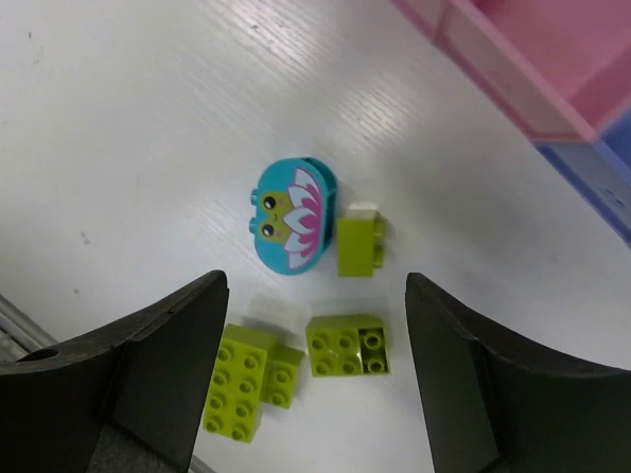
Input: At what distance from the camera does the spot at pixel (98, 114) appear?
[A] 0.26 metres [B] 0.13 metres
Output: A
Input: Identify the one closer to the camera: the spot at pixel (313, 388) or the spot at pixel (76, 463).
[A] the spot at pixel (76, 463) [B] the spot at pixel (313, 388)
Output: A
Input: At what distance from the camera does the spot at pixel (25, 161) appear?
[A] 0.07 metres [B] 0.28 metres [C] 0.04 metres [D] 0.14 metres
Output: B
Input: How far back from the lens is the spot at pixel (445, 401)?
[A] 0.09 metres [B] 0.07 metres [C] 0.14 metres [D] 0.05 metres
Output: A
Input: Please identify which of the spot at pixel (103, 334) and the spot at pixel (412, 143) is nearest the camera.
[A] the spot at pixel (412, 143) [B] the spot at pixel (103, 334)
Output: B
Input: Please determine how far apart the spot at pixel (103, 334) and the spot at pixel (412, 143) are.
[A] 0.19 metres [B] 0.86 metres [C] 0.09 metres [D] 0.40 metres
Output: A
Input: I want to know how far the spot at pixel (98, 114) is from the spot at pixel (445, 401).
[A] 0.26 metres [B] 0.13 metres
Output: A
